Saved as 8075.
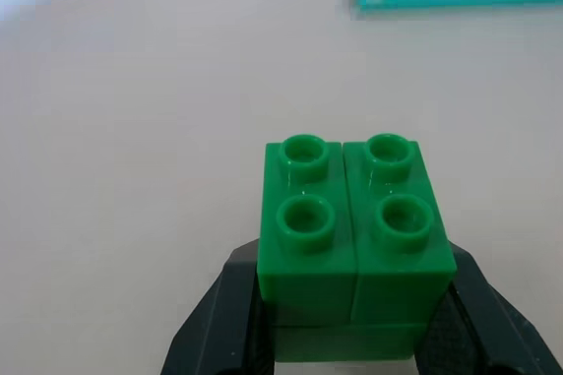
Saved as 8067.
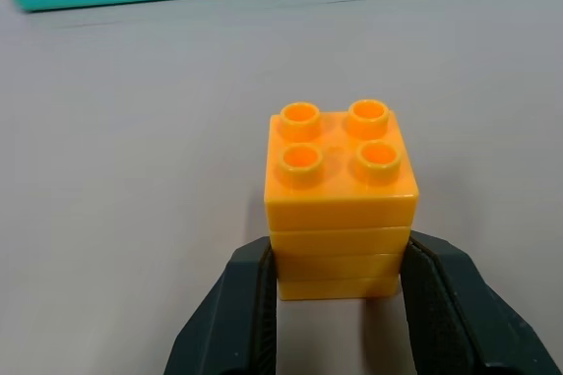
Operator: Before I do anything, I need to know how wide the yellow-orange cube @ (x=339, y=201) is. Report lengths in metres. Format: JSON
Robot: {"value_m": 0.03}
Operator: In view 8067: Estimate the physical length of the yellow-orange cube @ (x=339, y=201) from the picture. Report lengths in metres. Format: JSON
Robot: {"value_m": 0.05}
